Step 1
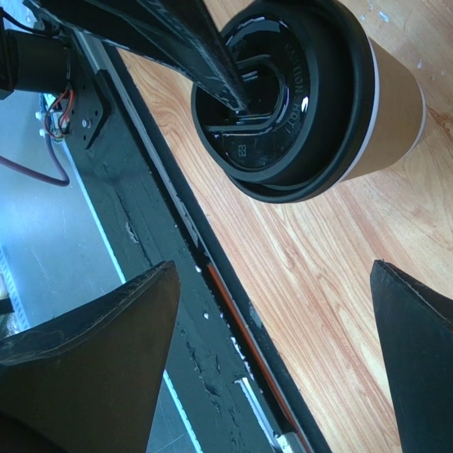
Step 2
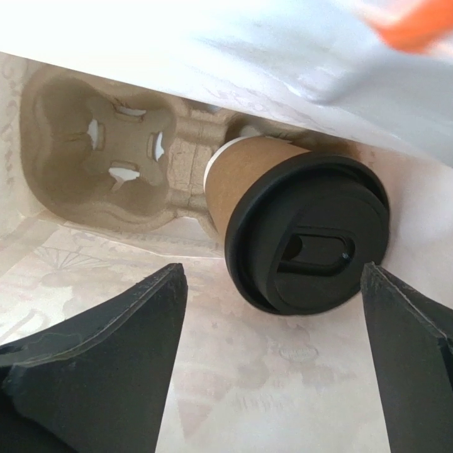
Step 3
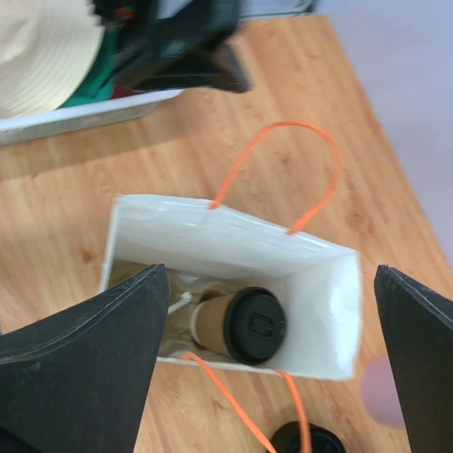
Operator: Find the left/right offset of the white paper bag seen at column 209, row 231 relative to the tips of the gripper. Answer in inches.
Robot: 2.5 inches to the left
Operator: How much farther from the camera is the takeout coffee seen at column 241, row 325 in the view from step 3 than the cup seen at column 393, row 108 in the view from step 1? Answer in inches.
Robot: 10.6 inches
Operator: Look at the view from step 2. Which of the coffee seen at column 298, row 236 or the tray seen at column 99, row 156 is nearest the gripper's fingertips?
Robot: the coffee
